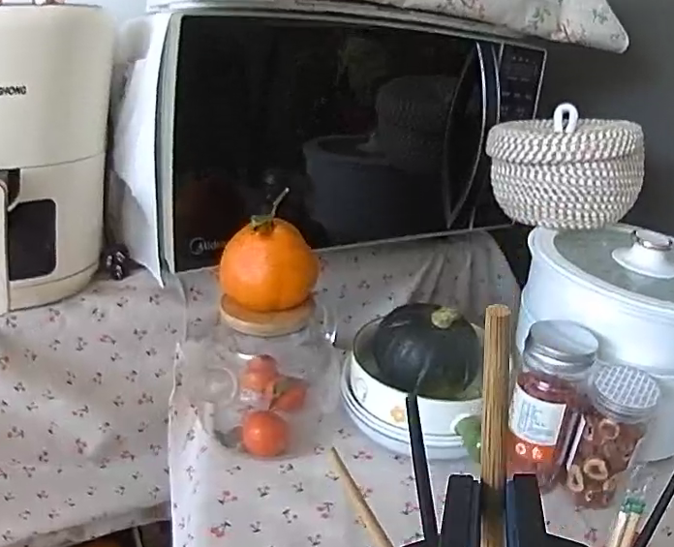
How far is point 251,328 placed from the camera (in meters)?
0.486

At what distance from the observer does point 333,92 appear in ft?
1.918

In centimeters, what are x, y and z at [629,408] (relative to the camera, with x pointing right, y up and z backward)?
(22.5, -10.4, -41.1)

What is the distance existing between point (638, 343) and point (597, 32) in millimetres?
412

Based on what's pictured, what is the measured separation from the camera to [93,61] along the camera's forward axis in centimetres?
53.6

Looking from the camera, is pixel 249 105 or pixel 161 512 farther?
pixel 161 512

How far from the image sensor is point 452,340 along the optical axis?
1.722 ft

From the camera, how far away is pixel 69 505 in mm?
575

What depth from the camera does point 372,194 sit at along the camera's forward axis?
0.664m

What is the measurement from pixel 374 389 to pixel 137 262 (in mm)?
316

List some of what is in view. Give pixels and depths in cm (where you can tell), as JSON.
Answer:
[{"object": "orange", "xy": [267, 268], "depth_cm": 47.4}, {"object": "squash", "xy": [416, 367], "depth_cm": 51.4}, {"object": "wooden chopstick", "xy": [494, 425]}]

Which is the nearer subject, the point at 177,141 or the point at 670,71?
the point at 177,141

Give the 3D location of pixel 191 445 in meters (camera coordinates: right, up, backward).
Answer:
(-0.144, -0.157, -0.539)

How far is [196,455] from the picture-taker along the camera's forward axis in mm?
520

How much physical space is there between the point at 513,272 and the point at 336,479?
50.1 cm

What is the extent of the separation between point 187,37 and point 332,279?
13.50 inches

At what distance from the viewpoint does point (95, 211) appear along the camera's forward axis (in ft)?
1.954
